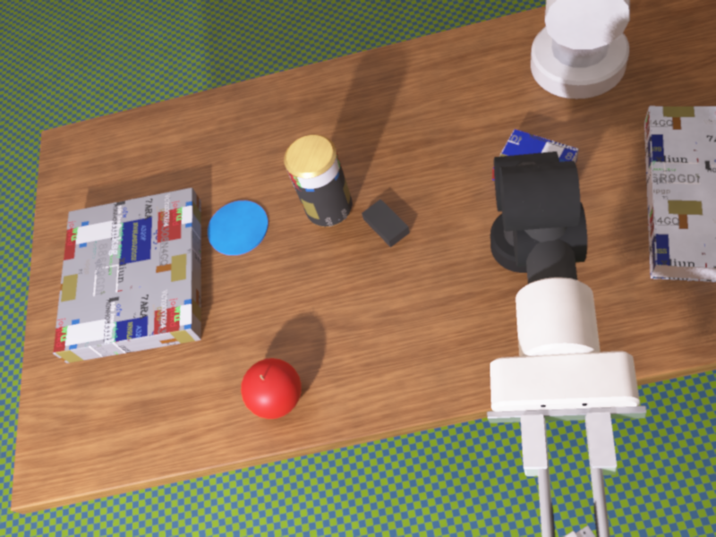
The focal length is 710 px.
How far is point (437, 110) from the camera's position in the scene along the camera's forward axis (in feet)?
3.370

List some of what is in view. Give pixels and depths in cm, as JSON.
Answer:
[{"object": "coaster", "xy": [237, 227], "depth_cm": 98.4}, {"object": "can", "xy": [319, 180], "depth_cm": 86.8}, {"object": "block", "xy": [386, 223], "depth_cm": 93.1}, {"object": "box", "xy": [131, 277], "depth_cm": 93.7}]

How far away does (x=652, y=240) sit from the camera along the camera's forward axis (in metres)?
0.849

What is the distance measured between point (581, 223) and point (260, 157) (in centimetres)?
52.0

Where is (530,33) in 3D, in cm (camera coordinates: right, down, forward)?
(25.8, -35.2, 106.6)

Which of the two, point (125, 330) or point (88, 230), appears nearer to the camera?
point (125, 330)

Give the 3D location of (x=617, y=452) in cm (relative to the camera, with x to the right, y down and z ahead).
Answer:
(50.5, 35.8, 138.2)

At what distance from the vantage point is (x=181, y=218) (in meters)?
0.969

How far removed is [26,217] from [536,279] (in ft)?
5.420

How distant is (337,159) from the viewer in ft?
2.884

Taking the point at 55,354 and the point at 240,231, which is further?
the point at 240,231

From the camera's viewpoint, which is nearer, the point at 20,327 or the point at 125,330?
the point at 125,330

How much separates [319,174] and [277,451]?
0.332 meters

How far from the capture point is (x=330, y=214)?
0.934m

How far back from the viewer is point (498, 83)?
1031 millimetres

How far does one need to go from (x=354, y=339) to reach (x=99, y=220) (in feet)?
1.326

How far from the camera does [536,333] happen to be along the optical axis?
0.631 metres

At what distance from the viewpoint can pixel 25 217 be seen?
6.319 ft
